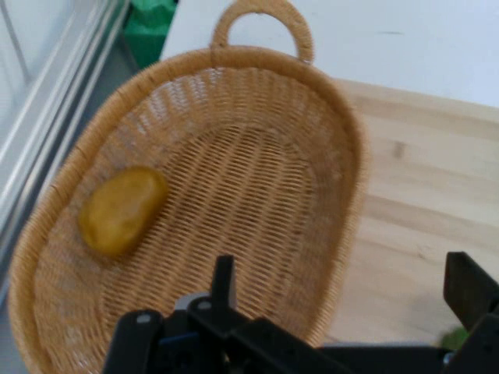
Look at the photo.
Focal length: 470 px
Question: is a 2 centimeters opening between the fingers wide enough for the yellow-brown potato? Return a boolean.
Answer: False

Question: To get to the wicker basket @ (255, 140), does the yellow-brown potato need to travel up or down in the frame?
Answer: Up.

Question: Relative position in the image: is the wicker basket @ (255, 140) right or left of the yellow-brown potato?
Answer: Right.

